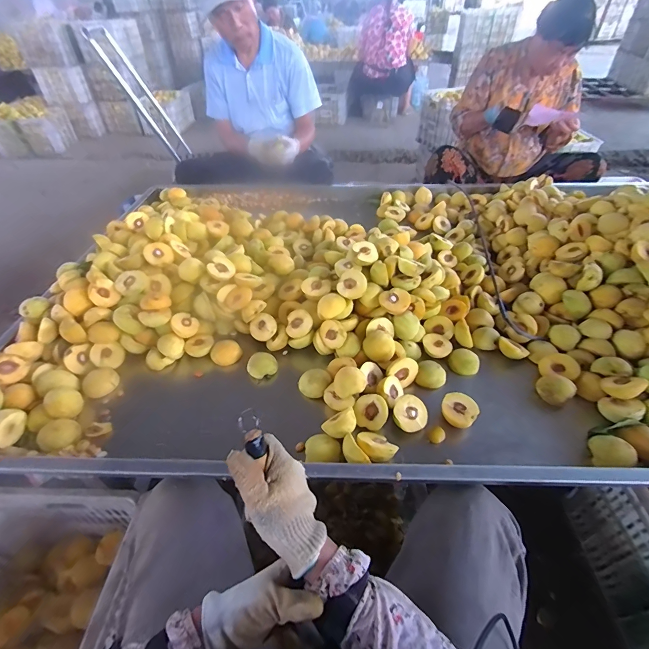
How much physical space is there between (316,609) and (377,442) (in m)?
0.254

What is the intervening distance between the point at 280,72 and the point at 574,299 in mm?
1381

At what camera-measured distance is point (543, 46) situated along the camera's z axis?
4.396 feet

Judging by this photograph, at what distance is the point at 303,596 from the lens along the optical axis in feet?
1.154

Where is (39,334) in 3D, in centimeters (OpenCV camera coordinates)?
(-57.5, 2.0, 71.9)

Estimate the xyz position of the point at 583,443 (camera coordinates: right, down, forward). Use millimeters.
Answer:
(431, 199, 593)

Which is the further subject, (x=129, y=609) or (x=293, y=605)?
(x=129, y=609)

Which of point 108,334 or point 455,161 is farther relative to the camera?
point 455,161

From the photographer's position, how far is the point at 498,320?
79.8cm

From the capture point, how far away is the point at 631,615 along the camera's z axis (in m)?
0.686

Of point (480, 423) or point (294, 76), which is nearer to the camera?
point (480, 423)

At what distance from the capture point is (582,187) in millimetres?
1295

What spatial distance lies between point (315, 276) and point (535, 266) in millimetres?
575

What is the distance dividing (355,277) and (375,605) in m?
0.547

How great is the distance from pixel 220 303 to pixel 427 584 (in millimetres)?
614

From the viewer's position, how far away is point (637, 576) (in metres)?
0.693

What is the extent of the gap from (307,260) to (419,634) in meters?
0.807

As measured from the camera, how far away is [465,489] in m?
0.523

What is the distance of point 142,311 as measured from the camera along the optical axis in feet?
2.449

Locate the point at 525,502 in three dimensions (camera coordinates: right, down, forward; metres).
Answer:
(0.424, 0.375, 0.751)

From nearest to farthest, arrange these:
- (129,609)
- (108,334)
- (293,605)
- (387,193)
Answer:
(293,605), (129,609), (108,334), (387,193)

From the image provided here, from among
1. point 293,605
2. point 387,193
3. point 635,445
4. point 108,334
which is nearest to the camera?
point 293,605

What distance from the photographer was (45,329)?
725 mm
